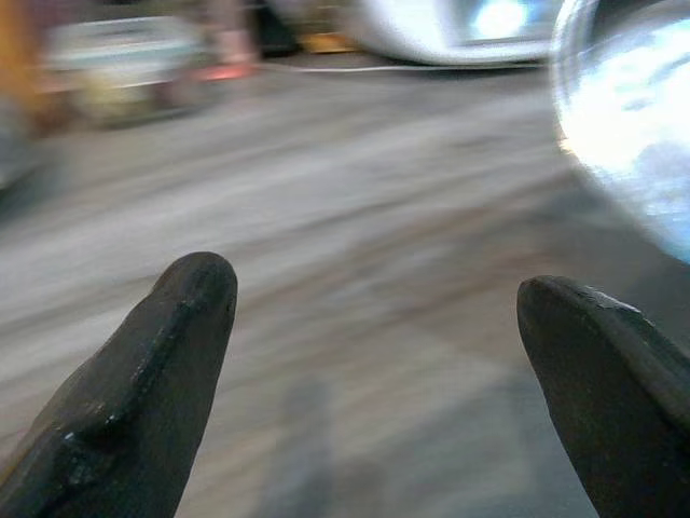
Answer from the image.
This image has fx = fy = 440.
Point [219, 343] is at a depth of 9 cm.
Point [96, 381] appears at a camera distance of 6 cm.
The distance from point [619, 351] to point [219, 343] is 7 cm.
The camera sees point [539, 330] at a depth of 10 cm.
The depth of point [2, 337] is 17 cm.
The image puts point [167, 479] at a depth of 7 cm.
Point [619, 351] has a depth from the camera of 7 cm.
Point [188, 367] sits 7 cm from the camera.
